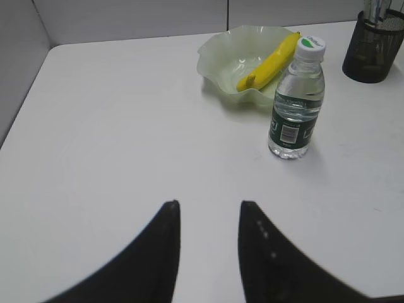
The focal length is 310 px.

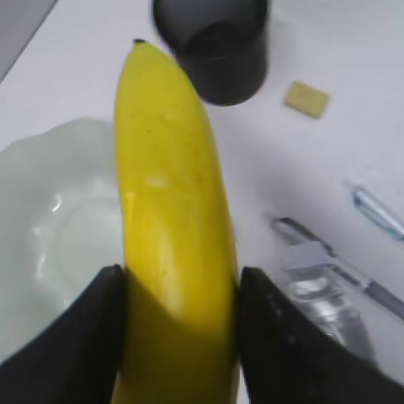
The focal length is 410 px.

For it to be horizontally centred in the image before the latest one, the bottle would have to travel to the left.
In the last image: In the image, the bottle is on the right.
